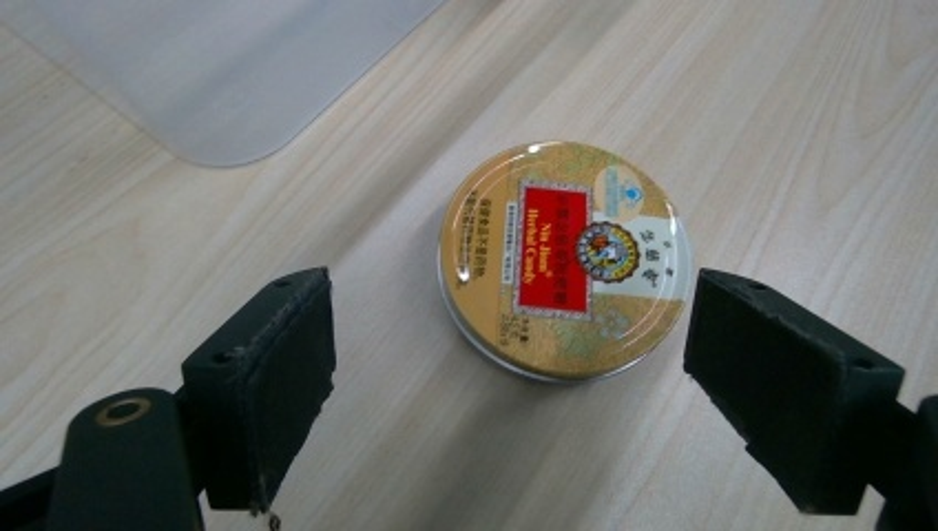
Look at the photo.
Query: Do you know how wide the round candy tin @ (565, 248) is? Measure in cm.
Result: 7 cm.
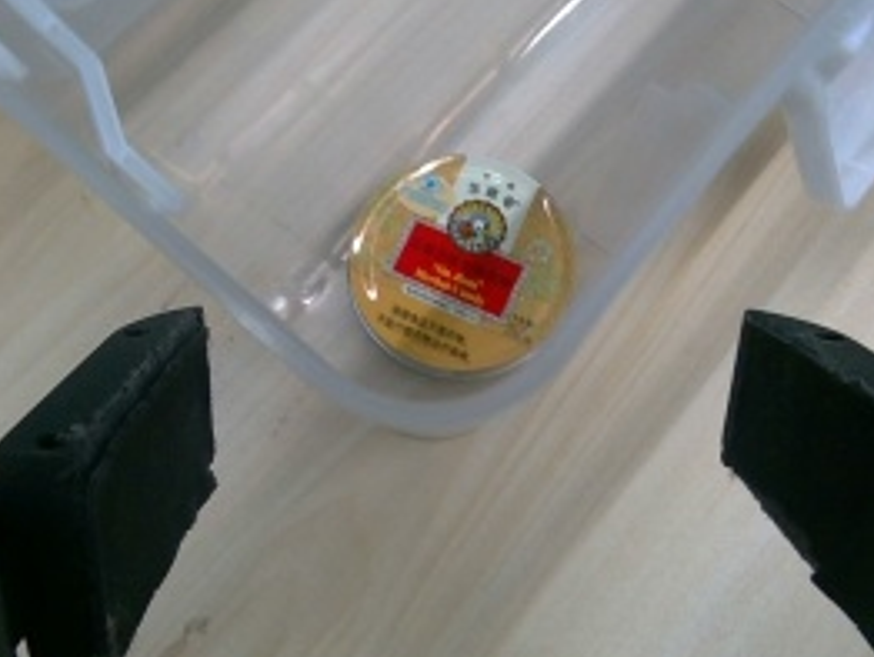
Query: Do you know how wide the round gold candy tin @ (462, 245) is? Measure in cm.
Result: 7 cm.
